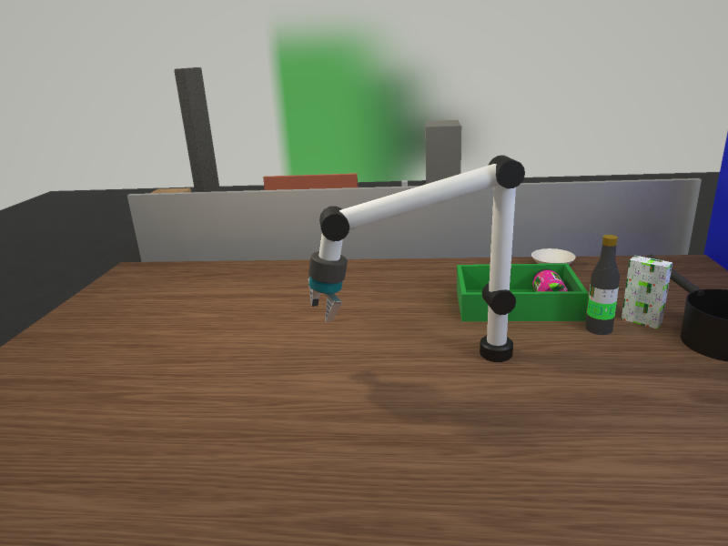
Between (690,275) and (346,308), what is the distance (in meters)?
0.99

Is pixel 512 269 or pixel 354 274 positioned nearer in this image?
pixel 512 269

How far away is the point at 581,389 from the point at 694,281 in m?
0.69

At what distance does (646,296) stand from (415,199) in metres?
0.64

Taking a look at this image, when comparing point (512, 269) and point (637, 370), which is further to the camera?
point (512, 269)

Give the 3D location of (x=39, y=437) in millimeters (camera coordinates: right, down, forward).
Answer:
(-610, 309, 1024)

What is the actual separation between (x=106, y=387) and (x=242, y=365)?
287 millimetres

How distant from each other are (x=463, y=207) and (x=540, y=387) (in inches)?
35.64

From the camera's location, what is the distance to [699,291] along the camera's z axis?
124.6 cm

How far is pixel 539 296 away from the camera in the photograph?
1324 mm

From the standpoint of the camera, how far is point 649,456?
35.23 inches

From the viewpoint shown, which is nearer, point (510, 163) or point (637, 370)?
point (510, 163)

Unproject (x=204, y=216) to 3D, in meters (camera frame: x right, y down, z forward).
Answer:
(-0.581, -0.207, 1.982)

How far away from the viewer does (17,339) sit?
55.18 inches

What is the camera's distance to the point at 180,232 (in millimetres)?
2016

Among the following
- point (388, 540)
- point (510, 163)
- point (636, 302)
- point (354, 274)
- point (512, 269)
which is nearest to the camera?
point (388, 540)

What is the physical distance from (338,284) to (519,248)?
1028 millimetres

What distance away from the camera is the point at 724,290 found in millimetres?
1243

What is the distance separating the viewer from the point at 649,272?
49.39 inches

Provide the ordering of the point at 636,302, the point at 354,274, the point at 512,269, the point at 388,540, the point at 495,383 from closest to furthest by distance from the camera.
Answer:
1. the point at 388,540
2. the point at 495,383
3. the point at 636,302
4. the point at 512,269
5. the point at 354,274

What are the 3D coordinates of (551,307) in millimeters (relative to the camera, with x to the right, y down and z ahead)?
(459, 83, 1332)

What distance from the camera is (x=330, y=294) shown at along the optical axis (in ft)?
3.54

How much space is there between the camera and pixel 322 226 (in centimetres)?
102.4
